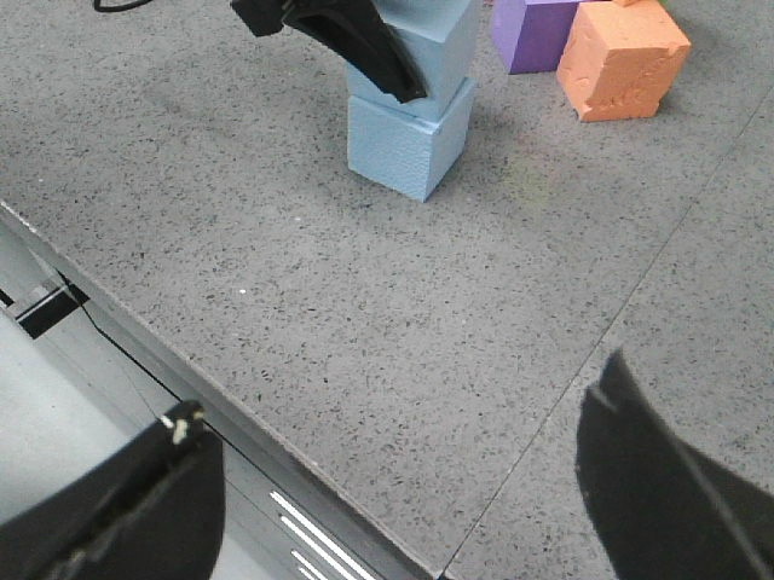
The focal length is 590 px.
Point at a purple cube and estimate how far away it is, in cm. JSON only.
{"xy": [530, 29], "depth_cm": 45.3}
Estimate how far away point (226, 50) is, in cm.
48.5
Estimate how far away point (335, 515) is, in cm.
30.8
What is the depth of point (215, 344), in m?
0.327
